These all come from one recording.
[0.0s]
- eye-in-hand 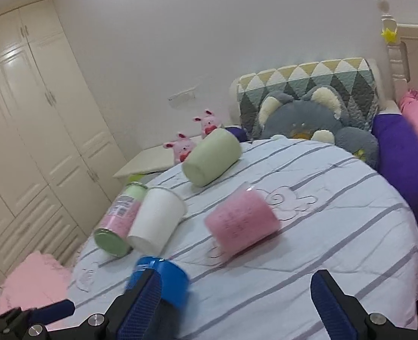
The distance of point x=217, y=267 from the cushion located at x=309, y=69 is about one hundred one centimetres.
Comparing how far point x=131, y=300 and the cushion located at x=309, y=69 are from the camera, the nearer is point x=131, y=300.
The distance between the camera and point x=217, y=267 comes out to twenty-five centimetres.
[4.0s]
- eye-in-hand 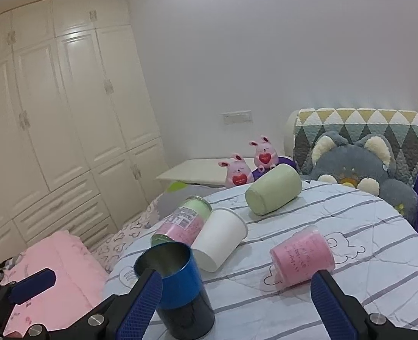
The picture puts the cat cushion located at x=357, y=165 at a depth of eighty centimetres.
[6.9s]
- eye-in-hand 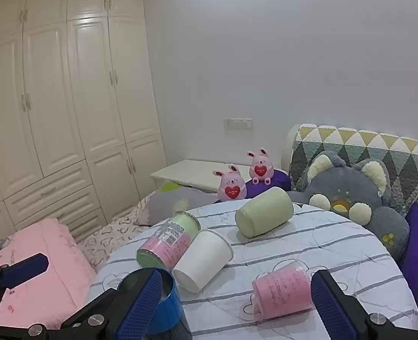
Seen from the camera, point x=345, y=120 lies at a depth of one hundred six centimetres.
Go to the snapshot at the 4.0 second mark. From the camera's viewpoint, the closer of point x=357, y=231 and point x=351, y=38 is point x=357, y=231.
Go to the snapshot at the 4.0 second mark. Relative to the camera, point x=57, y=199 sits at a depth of one hundred fifty-seven centimetres.
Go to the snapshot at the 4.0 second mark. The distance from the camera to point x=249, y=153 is one hundred sixty-four centimetres.
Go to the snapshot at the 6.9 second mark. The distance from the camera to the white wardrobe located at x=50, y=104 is one hundred forty-eight centimetres.
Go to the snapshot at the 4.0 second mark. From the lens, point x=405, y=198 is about fifty-nine centimetres away.
